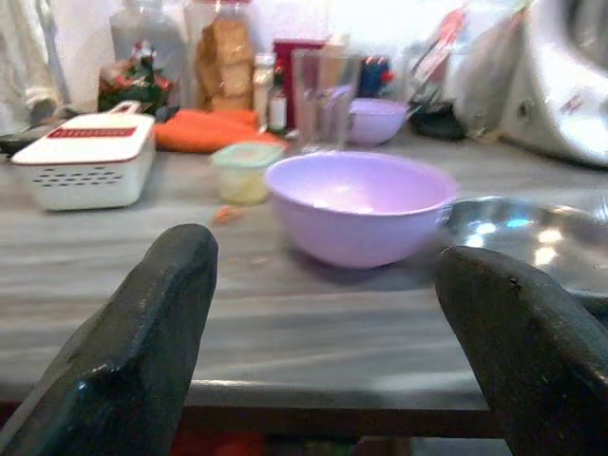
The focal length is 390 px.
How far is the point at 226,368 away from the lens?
201 mm

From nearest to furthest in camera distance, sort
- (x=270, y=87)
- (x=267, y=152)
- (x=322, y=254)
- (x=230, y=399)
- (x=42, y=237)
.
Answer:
1. (x=230, y=399)
2. (x=322, y=254)
3. (x=42, y=237)
4. (x=267, y=152)
5. (x=270, y=87)

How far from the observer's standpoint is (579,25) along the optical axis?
2.023 feet

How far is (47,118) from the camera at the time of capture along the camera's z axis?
2.526ft

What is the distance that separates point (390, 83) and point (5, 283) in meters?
0.67

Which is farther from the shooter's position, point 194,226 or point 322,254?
point 322,254

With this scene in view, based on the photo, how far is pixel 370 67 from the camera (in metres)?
0.73

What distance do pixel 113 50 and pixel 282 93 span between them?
327mm

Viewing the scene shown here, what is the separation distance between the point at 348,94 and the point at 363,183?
0.530 ft

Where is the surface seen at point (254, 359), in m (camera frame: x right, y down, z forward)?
(-0.029, 0.072, 0.207)

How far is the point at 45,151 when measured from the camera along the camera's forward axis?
1.161ft

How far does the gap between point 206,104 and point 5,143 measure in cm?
32.2

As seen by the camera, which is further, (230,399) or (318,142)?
(318,142)

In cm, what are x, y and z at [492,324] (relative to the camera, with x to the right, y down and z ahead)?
(3.8, 2.1, 7.9)

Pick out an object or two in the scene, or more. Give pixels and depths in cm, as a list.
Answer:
- lilac bowl (360, 203): 34.8 cm

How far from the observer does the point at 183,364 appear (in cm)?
7.7

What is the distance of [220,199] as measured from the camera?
0.41 meters

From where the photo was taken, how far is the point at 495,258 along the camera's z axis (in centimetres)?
8.6
